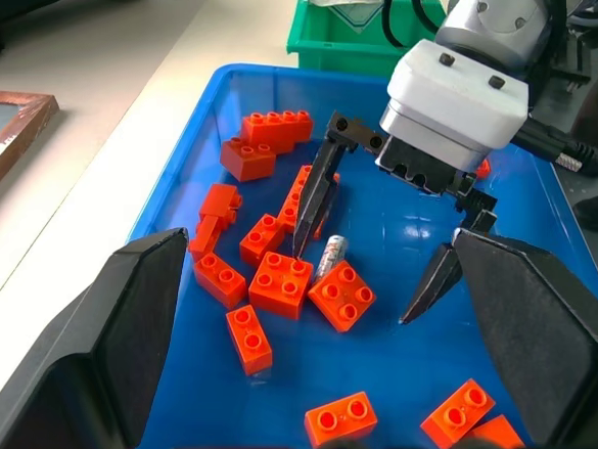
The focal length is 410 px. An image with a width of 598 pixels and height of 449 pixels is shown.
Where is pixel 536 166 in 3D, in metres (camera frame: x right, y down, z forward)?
(0.135, -0.033, 0.229)

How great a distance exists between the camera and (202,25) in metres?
0.475

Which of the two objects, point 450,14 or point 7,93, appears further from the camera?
point 7,93

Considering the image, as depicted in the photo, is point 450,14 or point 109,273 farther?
point 450,14

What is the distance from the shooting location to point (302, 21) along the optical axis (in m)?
0.316

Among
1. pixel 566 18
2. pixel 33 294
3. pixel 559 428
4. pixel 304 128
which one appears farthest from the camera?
pixel 304 128

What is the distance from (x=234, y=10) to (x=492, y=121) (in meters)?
0.464

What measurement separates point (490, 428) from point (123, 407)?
16.7 centimetres

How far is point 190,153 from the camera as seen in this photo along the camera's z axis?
228mm

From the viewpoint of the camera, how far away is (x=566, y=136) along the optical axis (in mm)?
170

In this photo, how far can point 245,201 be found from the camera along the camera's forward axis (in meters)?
0.274

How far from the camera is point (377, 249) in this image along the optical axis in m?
0.251

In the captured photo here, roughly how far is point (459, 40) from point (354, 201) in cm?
12.8

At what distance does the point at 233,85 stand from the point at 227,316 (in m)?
0.186

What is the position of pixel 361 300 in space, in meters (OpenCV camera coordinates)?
(0.033, 0.040, 0.211)

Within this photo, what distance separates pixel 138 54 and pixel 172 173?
281 mm

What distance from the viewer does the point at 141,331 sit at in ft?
0.236

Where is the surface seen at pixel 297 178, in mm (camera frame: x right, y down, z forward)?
(-1, -32, 277)

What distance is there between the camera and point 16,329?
0.689 feet

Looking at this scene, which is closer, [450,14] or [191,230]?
[450,14]

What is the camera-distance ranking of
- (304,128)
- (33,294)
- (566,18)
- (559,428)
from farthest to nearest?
(304,128) > (33,294) > (566,18) > (559,428)

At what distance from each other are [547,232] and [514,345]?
0.158m

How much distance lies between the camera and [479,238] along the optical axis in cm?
9.4
